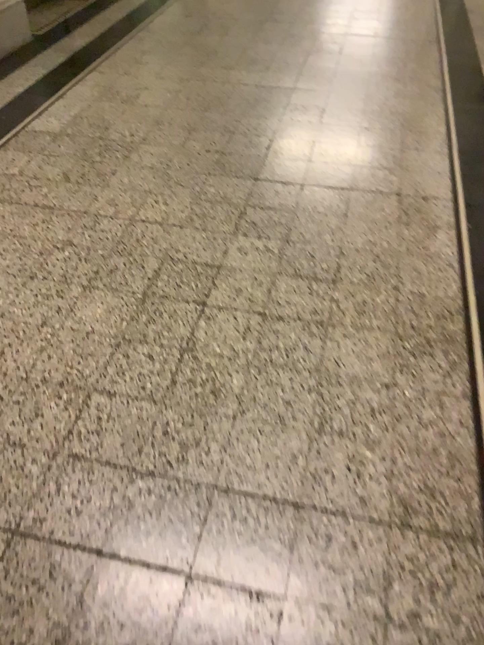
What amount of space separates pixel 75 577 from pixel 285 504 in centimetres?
47

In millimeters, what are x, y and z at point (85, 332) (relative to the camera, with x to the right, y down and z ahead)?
(-473, 51, 1629)

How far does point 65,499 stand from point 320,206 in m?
1.45

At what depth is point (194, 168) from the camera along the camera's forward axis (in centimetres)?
237

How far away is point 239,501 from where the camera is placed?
48.5 inches

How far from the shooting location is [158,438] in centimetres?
136

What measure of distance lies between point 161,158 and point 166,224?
1.76ft

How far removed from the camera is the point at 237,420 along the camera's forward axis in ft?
4.58

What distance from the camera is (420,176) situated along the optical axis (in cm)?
232

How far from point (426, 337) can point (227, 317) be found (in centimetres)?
61

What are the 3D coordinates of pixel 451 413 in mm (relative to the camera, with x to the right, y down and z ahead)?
(556, 258, 1415)

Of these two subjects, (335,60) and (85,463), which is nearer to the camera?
(85,463)

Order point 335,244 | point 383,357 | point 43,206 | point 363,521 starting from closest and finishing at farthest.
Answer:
point 363,521, point 383,357, point 335,244, point 43,206

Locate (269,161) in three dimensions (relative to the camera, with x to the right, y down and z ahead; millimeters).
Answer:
(130, -700, 2424)

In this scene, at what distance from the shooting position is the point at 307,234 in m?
2.01

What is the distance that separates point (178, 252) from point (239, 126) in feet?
3.54

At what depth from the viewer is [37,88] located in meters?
3.06

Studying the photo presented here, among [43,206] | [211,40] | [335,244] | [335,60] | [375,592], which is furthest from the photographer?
[211,40]

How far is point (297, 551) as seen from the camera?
3.76ft

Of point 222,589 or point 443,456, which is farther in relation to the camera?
point 443,456

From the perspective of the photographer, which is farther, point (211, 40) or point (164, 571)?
point (211, 40)

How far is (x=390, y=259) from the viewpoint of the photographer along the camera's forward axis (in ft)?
6.20

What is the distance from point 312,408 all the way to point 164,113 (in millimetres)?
1996
